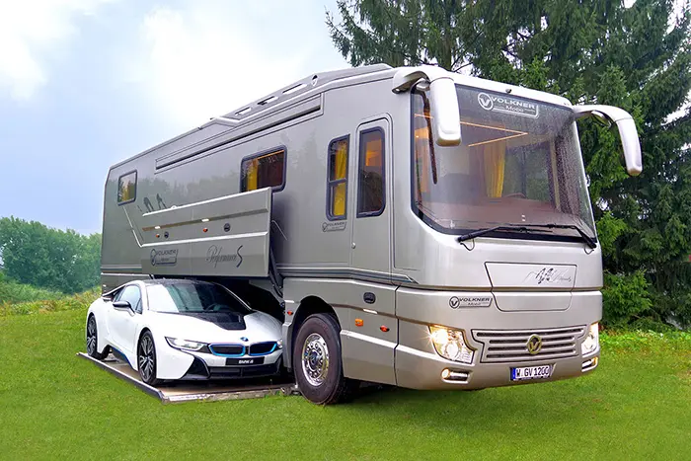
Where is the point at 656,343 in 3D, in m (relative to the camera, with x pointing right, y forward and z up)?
(5.81, 12.31, -2.10)

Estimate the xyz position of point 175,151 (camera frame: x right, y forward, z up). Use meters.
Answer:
(-2.99, 11.58, 1.39)

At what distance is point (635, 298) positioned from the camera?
1531 centimetres

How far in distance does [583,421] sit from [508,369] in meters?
1.49

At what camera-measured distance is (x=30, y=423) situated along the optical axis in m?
6.38

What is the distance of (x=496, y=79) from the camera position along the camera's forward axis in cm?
1631

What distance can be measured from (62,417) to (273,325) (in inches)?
112

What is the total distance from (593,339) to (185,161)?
7.17 metres

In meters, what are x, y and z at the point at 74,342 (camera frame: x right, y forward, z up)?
(-5.09, 12.38, -2.09)

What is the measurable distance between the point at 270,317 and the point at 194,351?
4.62ft

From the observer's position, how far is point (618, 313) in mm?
15547

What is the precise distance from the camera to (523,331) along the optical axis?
243 inches

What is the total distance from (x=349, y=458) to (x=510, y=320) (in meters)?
1.92

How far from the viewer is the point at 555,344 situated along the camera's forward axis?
6371 millimetres

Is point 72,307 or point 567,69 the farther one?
point 72,307

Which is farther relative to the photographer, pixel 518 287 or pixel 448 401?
pixel 448 401

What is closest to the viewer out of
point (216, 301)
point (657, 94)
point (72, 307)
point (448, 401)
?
point (448, 401)

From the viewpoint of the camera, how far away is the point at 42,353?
1081 cm

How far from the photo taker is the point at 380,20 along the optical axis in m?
18.8

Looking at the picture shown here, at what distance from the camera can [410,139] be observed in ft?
20.8

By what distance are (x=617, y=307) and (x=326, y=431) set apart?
11338 millimetres

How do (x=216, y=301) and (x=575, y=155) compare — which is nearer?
(x=575, y=155)

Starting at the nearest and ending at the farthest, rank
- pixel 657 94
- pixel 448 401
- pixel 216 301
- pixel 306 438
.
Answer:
pixel 306 438, pixel 448 401, pixel 216 301, pixel 657 94
